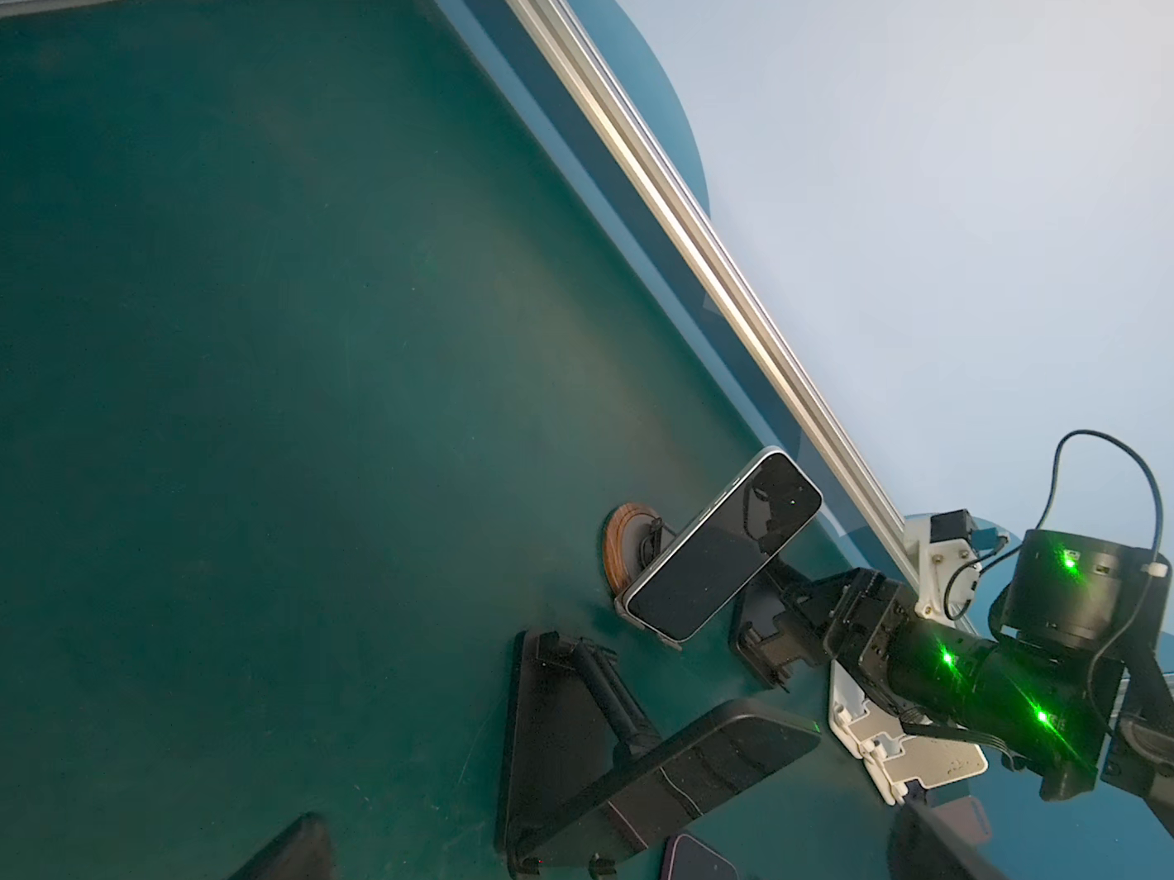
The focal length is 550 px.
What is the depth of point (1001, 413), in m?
0.568
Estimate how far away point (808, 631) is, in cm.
43.9
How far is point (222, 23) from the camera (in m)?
0.311
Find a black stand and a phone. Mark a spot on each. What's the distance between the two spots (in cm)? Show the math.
Black stand: pixel (602, 786), depth ≈ 24.0 cm
Phone: pixel (767, 504), depth ≈ 36.2 cm
Gap in the image plane ≈ 15.3 cm
Depth gap = 36.2 - 24.0 = 12.2 cm
Distance = √(gap in the image plane² + depth gap²) = √(15.3² + 12.2²) = 19.6 cm
